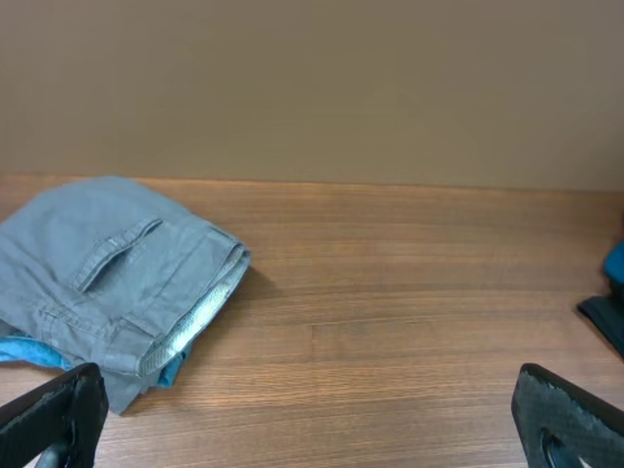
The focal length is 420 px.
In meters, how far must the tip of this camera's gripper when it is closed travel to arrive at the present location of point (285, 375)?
0.430

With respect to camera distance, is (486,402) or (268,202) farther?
(268,202)

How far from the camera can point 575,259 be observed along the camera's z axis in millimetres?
694

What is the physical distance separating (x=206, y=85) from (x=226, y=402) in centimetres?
41.0

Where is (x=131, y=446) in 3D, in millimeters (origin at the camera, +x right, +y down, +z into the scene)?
(-185, 219, 430)

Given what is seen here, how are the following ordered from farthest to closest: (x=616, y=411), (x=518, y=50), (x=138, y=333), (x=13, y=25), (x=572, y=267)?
(x=572, y=267), (x=518, y=50), (x=13, y=25), (x=138, y=333), (x=616, y=411)

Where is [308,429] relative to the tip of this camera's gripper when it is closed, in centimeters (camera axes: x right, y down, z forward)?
(-0.3, 18.2, 36.9)

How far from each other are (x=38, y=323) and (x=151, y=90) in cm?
33.5

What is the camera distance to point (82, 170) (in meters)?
0.668

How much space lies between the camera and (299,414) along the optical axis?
47.5cm

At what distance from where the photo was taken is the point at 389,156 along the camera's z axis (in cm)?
71.0

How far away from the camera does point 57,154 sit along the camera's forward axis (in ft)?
2.099

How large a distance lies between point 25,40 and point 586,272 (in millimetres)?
867

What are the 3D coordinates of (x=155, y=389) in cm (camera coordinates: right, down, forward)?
(-17.6, 17.4, 47.1)

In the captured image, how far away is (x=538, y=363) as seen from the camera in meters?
0.557

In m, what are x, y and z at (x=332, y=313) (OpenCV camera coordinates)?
(0.027, 0.107, 0.565)

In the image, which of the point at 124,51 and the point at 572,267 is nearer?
the point at 124,51

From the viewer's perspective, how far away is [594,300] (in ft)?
2.067

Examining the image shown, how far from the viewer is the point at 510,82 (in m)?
0.623

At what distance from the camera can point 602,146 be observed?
741 mm

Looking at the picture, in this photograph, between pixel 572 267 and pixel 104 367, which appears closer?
pixel 104 367

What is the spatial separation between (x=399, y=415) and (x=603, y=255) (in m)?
0.485

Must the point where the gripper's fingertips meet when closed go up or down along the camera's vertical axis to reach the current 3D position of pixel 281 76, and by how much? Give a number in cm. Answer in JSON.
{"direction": "up", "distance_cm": 25.1}

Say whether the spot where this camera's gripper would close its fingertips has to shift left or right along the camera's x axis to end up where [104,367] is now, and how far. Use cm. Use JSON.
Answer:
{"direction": "left", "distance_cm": 19.8}

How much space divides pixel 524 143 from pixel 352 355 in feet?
1.563

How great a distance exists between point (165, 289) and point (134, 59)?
0.301 metres

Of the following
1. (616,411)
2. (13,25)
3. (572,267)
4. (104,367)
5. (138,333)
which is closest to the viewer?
(616,411)
